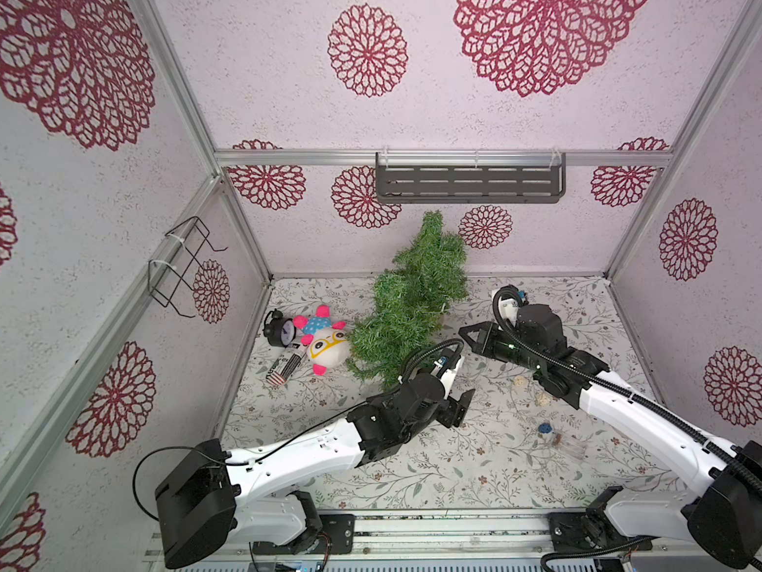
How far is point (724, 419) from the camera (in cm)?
82.7
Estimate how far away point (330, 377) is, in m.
0.990
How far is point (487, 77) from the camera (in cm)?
82.0
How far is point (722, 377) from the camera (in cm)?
82.8
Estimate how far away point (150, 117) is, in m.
0.749
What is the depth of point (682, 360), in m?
0.951
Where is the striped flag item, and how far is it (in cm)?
(280, 373), 96.5 cm
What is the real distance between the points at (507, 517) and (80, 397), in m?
0.808
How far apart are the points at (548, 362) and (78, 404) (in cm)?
73.8
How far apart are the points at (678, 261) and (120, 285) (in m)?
1.283
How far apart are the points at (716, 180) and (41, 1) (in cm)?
128.6
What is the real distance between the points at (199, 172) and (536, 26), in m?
0.849
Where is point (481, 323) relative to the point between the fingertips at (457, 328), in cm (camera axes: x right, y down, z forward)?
4.2, -1.3, -5.0
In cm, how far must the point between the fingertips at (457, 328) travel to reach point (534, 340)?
20.1
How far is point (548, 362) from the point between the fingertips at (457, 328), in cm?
22.1
